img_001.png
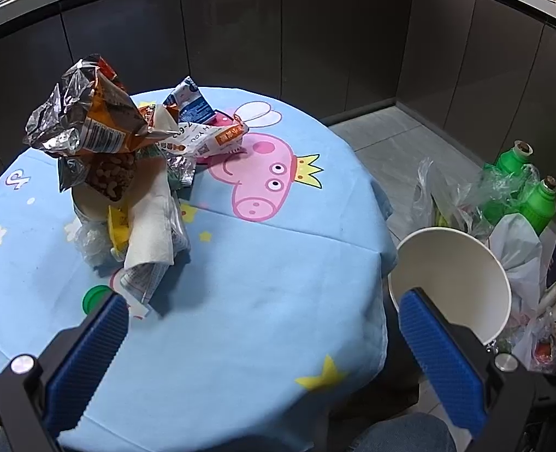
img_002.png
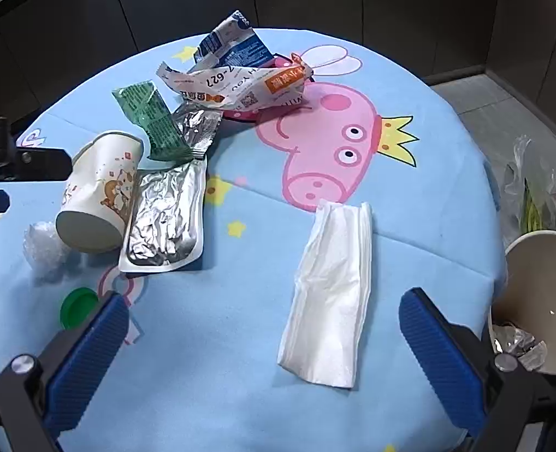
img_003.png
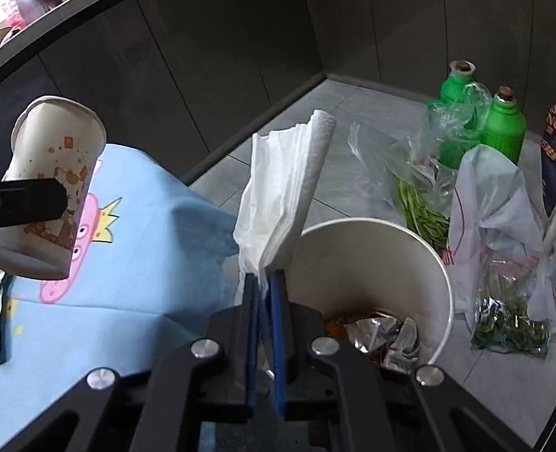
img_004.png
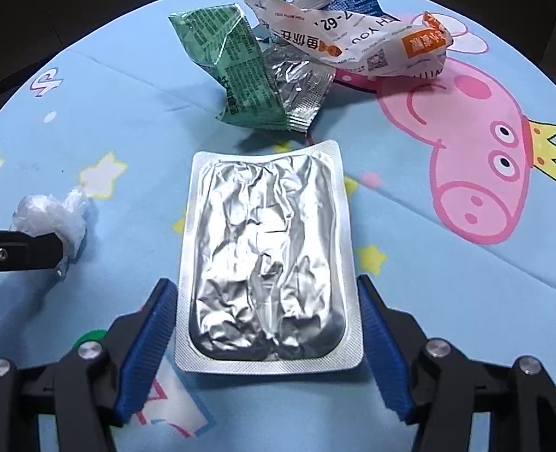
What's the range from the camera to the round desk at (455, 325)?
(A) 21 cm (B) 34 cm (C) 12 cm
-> (C) 12 cm
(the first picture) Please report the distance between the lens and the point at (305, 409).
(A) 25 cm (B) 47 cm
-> (A) 25 cm
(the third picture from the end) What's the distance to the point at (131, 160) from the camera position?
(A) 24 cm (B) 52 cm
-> (A) 24 cm
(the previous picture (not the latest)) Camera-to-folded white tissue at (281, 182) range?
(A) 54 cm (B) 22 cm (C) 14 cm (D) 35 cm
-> (C) 14 cm
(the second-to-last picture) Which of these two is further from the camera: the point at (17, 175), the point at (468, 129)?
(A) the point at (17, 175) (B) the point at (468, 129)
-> (B) the point at (468, 129)
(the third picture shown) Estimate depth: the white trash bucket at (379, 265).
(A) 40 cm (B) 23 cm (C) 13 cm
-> (A) 40 cm
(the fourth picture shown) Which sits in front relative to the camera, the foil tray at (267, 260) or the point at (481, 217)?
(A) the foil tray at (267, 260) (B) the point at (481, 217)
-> (A) the foil tray at (267, 260)
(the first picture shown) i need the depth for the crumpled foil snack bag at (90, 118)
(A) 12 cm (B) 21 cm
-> (B) 21 cm
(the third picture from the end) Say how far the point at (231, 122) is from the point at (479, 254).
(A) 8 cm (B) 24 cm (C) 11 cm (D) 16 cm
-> (B) 24 cm
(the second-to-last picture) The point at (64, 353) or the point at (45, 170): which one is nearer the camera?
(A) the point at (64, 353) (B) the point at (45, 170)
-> (B) the point at (45, 170)
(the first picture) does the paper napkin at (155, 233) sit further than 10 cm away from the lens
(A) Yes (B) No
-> (A) Yes
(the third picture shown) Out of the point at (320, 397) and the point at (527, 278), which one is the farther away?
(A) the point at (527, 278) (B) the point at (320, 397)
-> (A) the point at (527, 278)
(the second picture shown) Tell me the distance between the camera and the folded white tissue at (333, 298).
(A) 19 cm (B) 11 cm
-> (A) 19 cm
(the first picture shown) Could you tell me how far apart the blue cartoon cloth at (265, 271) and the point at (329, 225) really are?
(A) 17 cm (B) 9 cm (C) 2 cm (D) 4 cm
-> (B) 9 cm
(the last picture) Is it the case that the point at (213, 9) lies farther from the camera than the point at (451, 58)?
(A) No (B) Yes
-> (A) No
